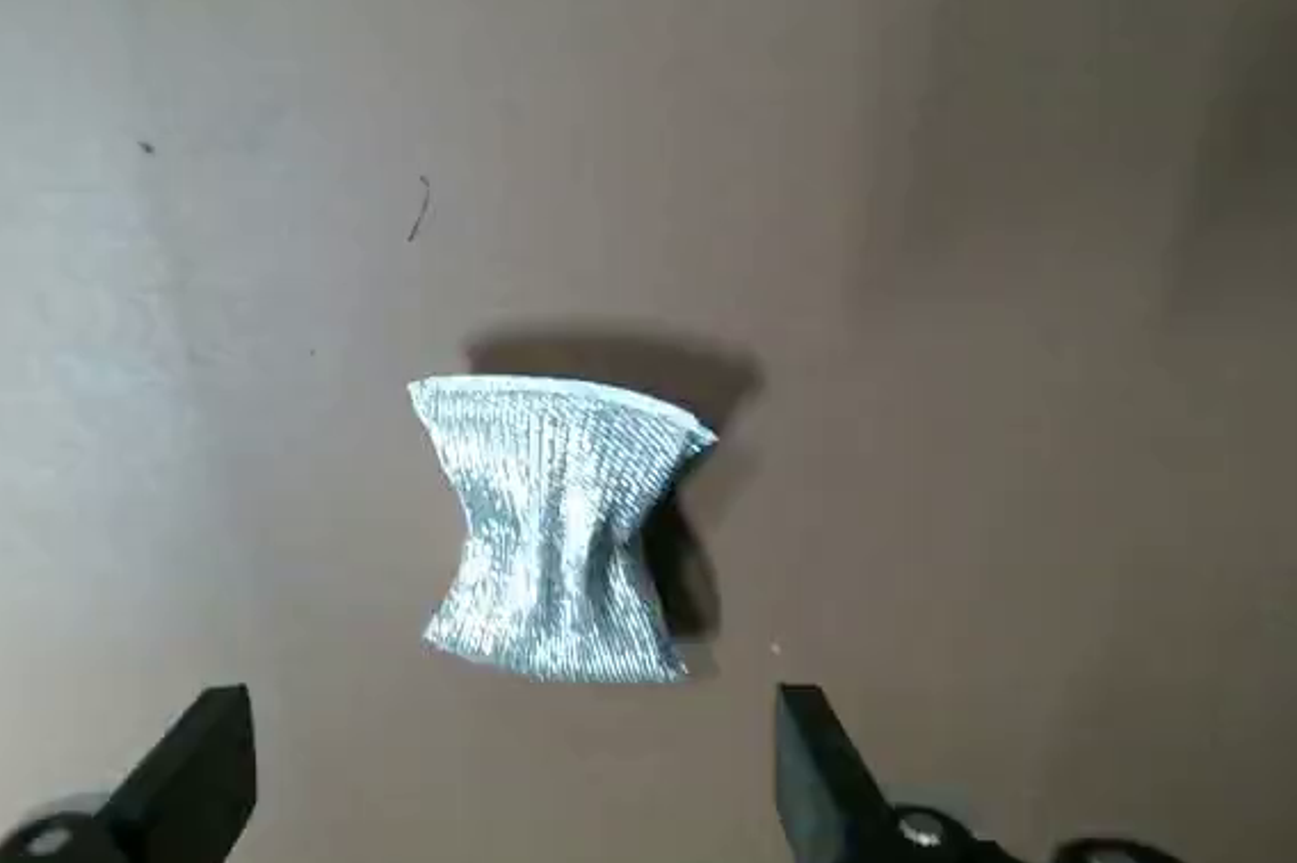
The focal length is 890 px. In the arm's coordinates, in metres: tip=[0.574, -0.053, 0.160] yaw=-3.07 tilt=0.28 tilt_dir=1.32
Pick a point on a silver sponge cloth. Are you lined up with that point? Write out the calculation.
Silver sponge cloth: pixel (558, 466)
Spot straight below the gripper: (582, 391)
Error right in the image ≈ -0.008 m
Error up in the image ≈ -0.027 m
Image right, in the arm's axes = (cos(yaw), sin(yaw)) = (cos(-3.07), sin(-3.07)) = (-0.997, -0.072)
Image up, in the arm's axes = (-sin(yaw), cos(yaw)) = (0.072, -0.997)
Move = error right × image right + error up × image up = -0.008 × (-0.997, -0.072) + (-0.027) × (0.072, -0.997) = (0.006, 0.027) m
Target = tip + move = (0.574, -0.053) + (0.006, 0.027) = (0.580, -0.026) m
Distance to move = √(0.006² + 0.027²) = 0.028 m
Lined up (within 0.02 m)? 0.028 ≥ 0.02, so no
